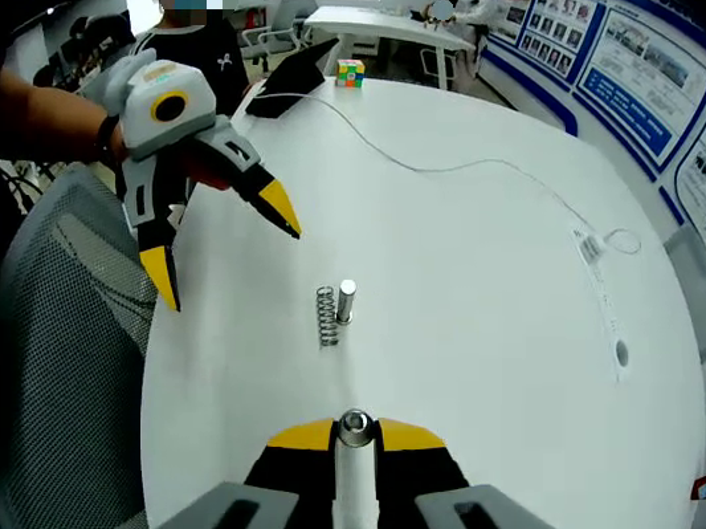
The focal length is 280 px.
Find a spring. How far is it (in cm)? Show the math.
Position in the image: (327, 326)
Edges: (324, 286), (329, 344)
Span in the image = √((329 - 324)² + (344 - 286)²) = 58 px
True span ≈ 5.4 cm
Depth = focal length × true span / span in the image = 280 × 5.4 / 58 = 26.1 cm
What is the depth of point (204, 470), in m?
0.17
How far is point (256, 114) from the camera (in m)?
0.41
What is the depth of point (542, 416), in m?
0.22
